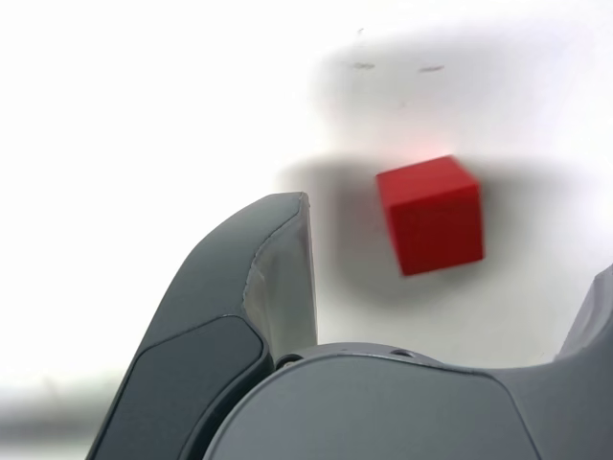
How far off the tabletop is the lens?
18.9 centimetres.
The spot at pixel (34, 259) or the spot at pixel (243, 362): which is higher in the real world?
The spot at pixel (243, 362).
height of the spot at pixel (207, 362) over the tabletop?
14.2 centimetres.
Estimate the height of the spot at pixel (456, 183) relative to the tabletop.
3.3 centimetres.
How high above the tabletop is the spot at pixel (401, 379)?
14.9 centimetres.
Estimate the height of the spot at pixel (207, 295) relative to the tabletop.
12.5 centimetres.
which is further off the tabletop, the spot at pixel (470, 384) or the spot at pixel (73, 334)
The spot at pixel (470, 384).
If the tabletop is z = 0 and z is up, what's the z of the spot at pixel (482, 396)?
15.3 centimetres.
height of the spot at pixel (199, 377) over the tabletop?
14.4 centimetres.
